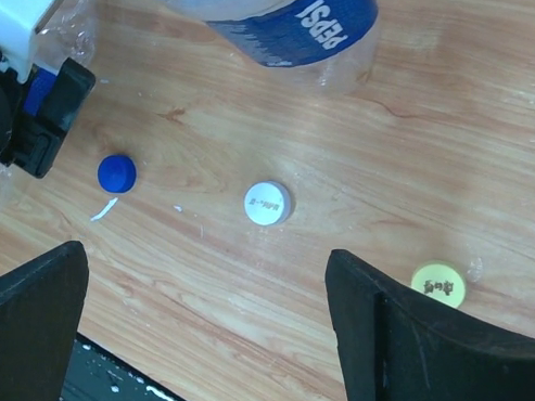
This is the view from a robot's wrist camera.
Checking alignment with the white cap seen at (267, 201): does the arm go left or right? Right.
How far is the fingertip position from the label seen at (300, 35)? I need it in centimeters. 11.2 cm.
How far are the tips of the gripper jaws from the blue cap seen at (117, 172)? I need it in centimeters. 23.1 cm.
